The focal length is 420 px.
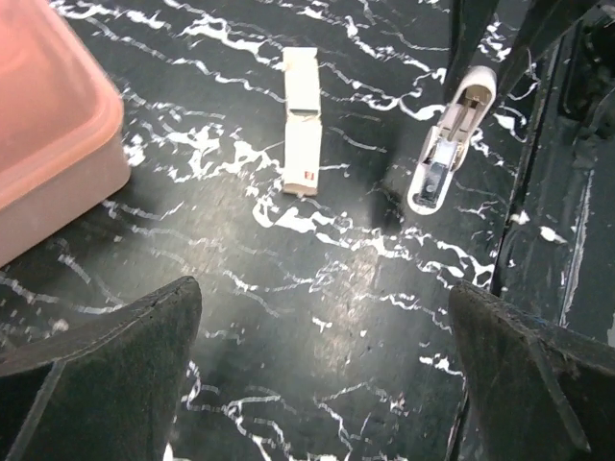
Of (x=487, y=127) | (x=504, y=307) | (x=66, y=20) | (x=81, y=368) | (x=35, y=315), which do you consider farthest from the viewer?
(x=487, y=127)

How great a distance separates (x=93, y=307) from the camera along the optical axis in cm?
30.0

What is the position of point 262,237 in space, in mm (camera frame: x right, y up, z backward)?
(-35, -6, -333)

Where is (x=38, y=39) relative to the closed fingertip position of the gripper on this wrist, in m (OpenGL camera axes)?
(-0.112, 0.095, -0.021)

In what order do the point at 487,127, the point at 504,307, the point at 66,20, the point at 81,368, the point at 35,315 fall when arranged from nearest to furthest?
the point at 81,368, the point at 504,307, the point at 35,315, the point at 66,20, the point at 487,127

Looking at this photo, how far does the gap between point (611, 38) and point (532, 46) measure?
271mm

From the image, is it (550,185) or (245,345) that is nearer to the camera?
(245,345)

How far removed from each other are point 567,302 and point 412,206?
7.24 inches

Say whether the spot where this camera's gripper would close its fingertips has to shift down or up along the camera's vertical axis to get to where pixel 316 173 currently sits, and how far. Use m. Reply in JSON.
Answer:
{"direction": "up", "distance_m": 0.064}

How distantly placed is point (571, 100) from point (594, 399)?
1.464 feet

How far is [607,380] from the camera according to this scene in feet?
0.202

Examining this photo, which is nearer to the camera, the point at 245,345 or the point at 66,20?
the point at 245,345

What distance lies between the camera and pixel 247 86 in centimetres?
35.8

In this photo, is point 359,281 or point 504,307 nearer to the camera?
point 504,307

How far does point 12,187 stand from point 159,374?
0.144 meters

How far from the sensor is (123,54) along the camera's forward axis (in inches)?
13.54

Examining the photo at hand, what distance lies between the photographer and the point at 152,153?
1.087 ft

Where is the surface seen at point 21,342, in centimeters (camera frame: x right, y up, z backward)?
(-19.3, -7.6, -28.8)

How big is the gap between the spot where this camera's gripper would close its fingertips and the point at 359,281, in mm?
195

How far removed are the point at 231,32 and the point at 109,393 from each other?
1.134 ft

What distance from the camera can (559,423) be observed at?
0.244 feet

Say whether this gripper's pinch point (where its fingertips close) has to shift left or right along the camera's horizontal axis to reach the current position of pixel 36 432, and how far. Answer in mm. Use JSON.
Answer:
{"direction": "left", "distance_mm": 50}

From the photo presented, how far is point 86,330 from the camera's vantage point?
0.096m

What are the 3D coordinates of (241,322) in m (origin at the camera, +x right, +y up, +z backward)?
(-0.049, -0.069, -0.316)

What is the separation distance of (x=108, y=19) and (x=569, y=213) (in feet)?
1.479

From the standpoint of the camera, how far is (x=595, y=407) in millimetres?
64

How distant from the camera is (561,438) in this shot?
74mm
